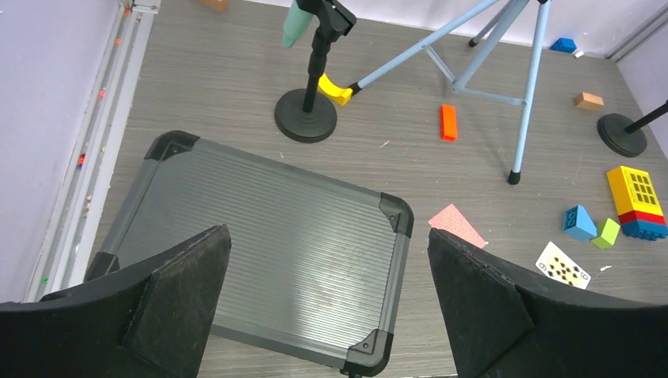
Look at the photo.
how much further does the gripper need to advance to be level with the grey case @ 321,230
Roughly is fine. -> 0.14m
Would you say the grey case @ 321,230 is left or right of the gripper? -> left
